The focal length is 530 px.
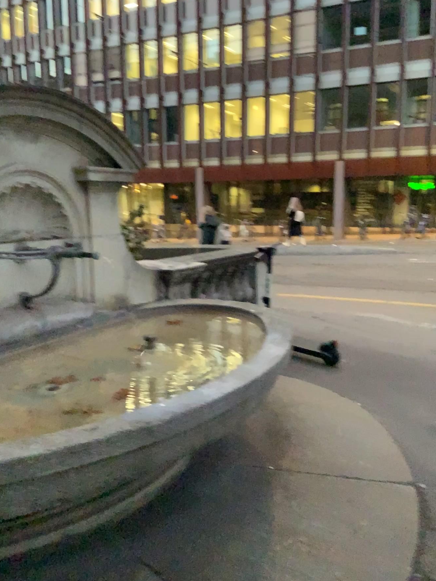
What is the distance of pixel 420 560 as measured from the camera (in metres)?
2.36

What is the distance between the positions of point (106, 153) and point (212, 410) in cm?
205

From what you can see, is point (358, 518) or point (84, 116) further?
point (84, 116)

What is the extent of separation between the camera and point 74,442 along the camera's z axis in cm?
183

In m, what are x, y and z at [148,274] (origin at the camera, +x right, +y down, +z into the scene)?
(-0.56, -0.13, 4.21)

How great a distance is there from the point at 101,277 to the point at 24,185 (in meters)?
0.86

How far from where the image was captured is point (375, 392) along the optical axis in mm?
4293

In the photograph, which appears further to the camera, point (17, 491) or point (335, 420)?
point (335, 420)

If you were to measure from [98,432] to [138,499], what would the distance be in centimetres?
91

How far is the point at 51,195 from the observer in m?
3.31

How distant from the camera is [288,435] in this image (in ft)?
11.7

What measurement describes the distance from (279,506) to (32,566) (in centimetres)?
121

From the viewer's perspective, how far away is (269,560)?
7.75ft

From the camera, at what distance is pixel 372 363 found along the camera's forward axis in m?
5.01

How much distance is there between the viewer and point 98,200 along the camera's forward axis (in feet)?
11.9

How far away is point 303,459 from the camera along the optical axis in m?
3.22

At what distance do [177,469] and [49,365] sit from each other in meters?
1.07

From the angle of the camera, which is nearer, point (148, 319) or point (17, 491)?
point (17, 491)

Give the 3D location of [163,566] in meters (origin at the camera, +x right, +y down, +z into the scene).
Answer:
(-0.24, 1.20, 2.32)

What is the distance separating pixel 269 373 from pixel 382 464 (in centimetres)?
112

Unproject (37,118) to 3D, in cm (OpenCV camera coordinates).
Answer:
(-106, -100, 306)

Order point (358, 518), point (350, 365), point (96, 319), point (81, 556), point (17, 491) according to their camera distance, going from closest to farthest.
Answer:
point (17, 491) → point (81, 556) → point (358, 518) → point (96, 319) → point (350, 365)

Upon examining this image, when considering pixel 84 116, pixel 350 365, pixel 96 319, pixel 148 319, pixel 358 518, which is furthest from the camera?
pixel 350 365
